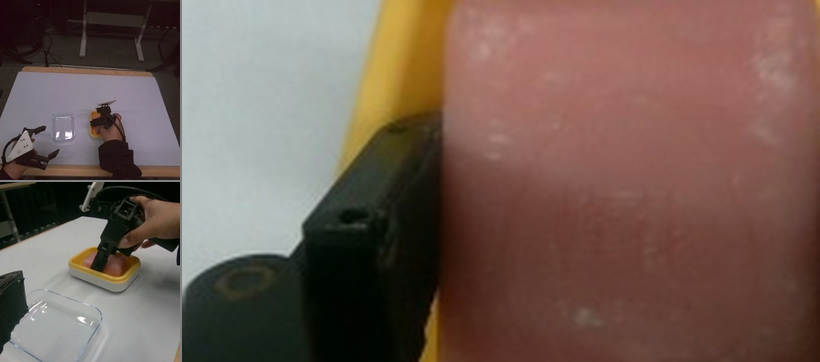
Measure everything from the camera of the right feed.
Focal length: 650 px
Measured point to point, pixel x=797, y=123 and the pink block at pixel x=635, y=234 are 0.9 inches apart.
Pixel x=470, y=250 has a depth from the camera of 3.1 inches.
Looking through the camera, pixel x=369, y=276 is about 2.6 inches away.
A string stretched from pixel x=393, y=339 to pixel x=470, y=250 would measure 0.5 inches.
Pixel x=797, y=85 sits 2.7 inches from the camera.
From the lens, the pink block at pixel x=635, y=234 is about 2.9 inches away.
